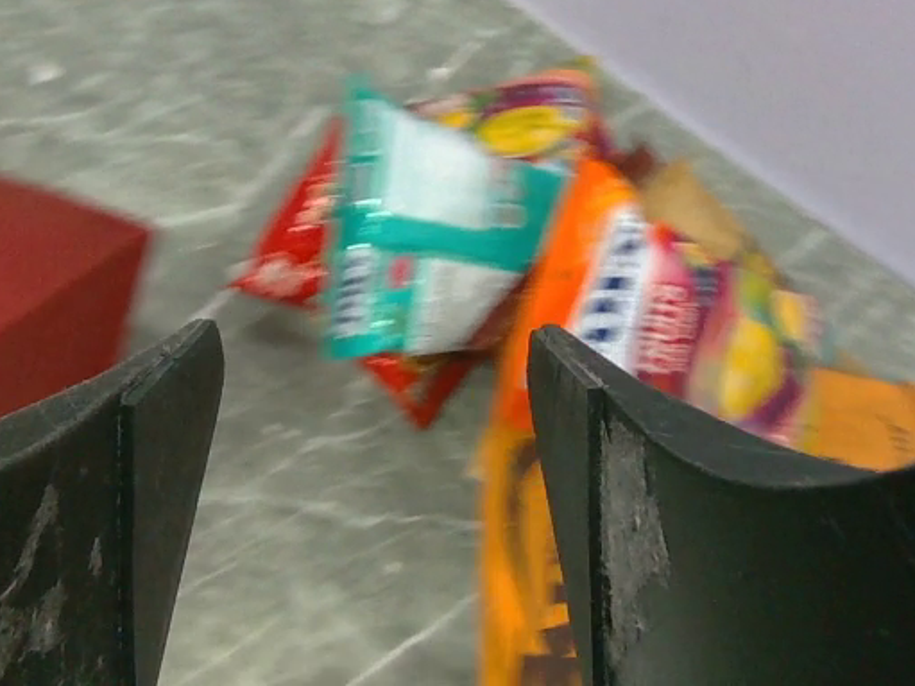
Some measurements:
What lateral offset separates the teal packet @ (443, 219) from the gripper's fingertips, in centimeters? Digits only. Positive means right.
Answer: 2.3
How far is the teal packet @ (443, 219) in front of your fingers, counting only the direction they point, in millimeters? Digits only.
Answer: 153
